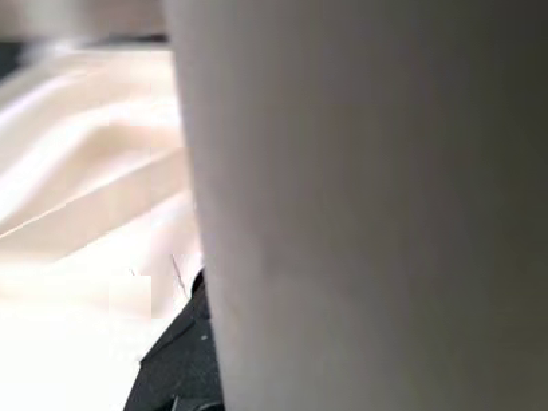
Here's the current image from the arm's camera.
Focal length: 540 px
Looking at this photo, what's the depth of the point at (260, 93)?
A: 2 in
B: 3 in
A: 2 in
Say whether the point at (186, 325) sits closer to the lens than the point at (430, 63) does.
A: Yes
B: No
B: No
How far is the point at (276, 64) from me, looking through this camera?
A: 2 in
B: 3 in
A: 2 in
Say how far the point at (164, 398) is from the point at (430, 63). Round it.
2 in.
Estimate how far from the lens the point at (373, 277) is.
A: 4 in
B: 2 in
B: 2 in
